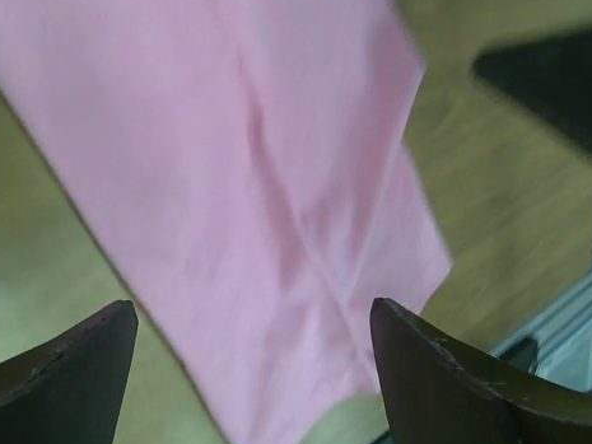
**the depth at the surface at <508, 353>?
1: 20.4 inches 2: 12.1 inches**
1

**Would the surface at <377, 233> be farther from the viewpoint than the surface at <261, 101>?
1: Yes 2: No**
1

**How far does the surface at <246, 29> lie from the point of view of this shot?
1: 19.4 inches 2: 10.2 inches**
2

